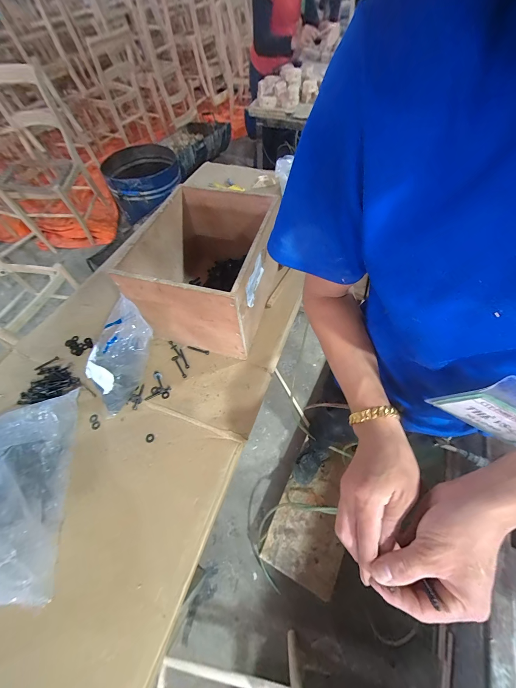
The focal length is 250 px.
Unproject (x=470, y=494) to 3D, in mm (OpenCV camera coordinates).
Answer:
(192, 136, 230)

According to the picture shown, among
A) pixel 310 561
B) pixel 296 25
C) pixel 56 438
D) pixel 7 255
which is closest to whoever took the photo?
pixel 56 438

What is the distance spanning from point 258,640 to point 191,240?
1.471 m

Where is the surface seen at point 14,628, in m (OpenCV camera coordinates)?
(-0.380, 0.444, 0.397)

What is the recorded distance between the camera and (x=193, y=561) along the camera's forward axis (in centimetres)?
44.7

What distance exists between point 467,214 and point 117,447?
2.152 feet

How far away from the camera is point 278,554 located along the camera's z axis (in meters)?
0.988

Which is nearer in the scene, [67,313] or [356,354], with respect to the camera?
[356,354]

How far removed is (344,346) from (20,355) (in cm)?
83.7

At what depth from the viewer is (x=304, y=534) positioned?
1020 mm

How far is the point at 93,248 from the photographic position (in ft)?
7.768

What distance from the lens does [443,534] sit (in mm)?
213

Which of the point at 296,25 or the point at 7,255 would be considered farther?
the point at 7,255

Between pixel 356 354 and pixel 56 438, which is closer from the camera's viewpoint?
pixel 356 354

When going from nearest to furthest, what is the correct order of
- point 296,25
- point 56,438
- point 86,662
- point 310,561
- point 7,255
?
1. point 86,662
2. point 56,438
3. point 310,561
4. point 296,25
5. point 7,255

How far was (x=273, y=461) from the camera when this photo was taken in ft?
4.187

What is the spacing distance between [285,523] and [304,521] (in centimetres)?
7.7

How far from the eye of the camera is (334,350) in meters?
0.335

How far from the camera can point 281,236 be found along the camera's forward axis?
0.837 ft

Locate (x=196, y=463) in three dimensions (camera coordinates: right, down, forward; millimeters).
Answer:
(-129, 249, 531)

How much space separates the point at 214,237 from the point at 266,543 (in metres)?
1.155

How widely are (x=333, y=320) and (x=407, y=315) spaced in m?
0.125

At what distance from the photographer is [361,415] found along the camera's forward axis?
0.303 meters
